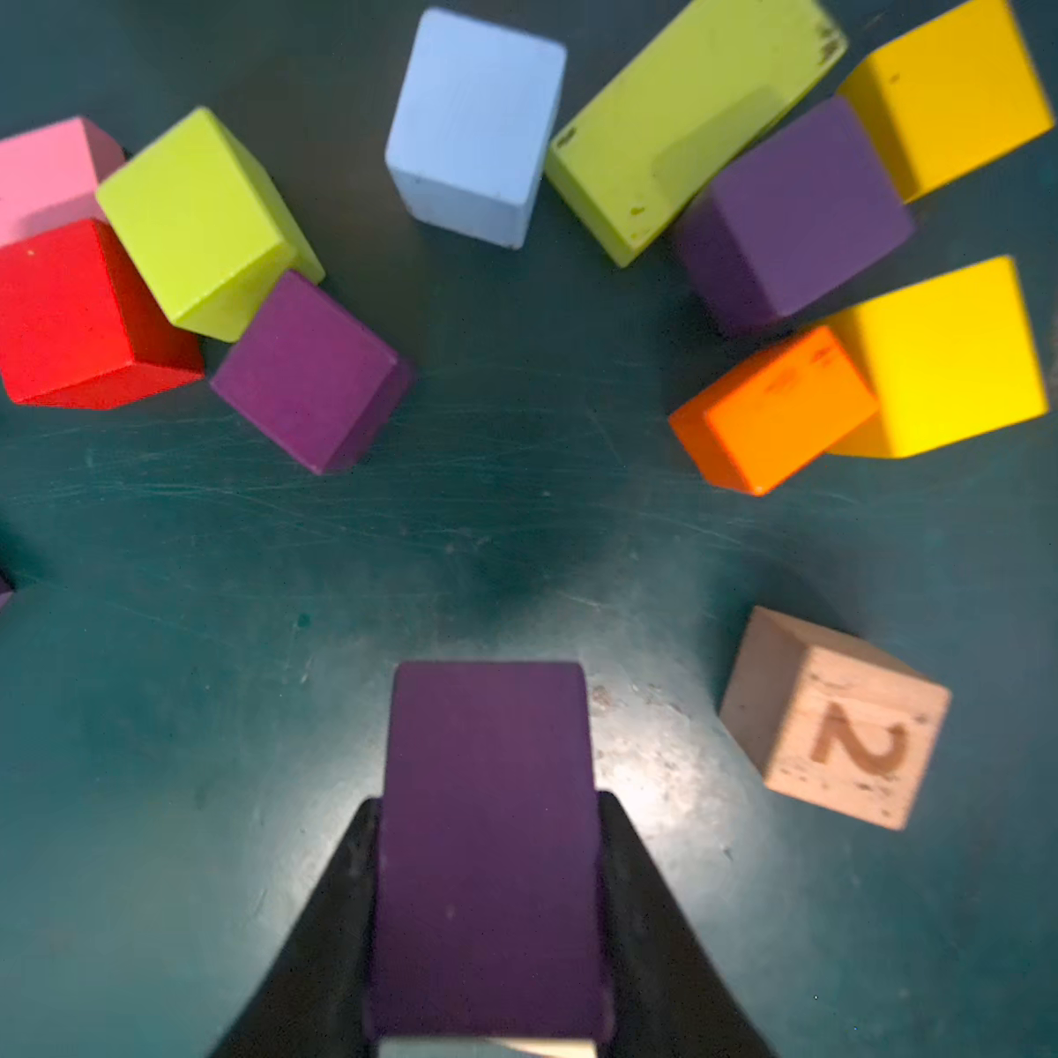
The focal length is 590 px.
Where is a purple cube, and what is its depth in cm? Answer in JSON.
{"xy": [799, 218], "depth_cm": 11.5}
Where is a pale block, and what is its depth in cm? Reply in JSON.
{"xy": [481, 85], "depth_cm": 11.7}
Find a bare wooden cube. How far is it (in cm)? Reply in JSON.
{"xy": [834, 718], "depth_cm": 12.2}
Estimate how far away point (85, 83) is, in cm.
14.9
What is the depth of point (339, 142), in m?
0.147
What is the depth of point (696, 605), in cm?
15.1
